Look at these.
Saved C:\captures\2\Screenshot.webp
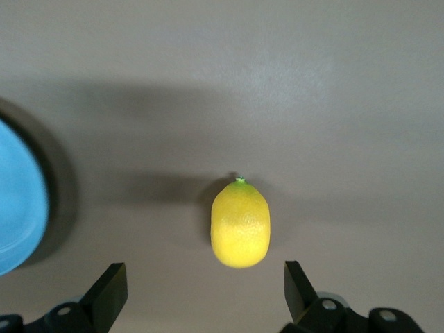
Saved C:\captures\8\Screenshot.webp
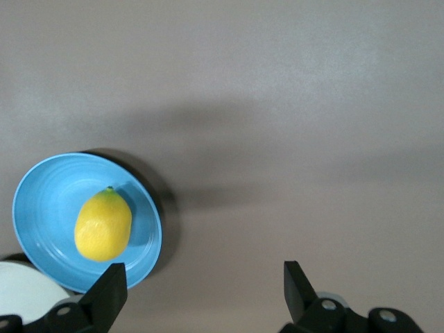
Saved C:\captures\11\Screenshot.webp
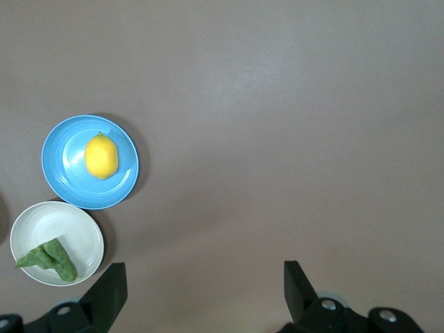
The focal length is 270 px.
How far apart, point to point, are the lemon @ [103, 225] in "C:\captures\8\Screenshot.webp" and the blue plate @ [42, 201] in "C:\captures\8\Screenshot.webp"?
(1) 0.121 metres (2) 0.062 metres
1
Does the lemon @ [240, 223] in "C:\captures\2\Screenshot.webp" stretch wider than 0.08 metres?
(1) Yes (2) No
2
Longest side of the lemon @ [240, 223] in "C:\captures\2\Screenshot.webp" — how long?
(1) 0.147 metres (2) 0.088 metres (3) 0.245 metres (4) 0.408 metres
2
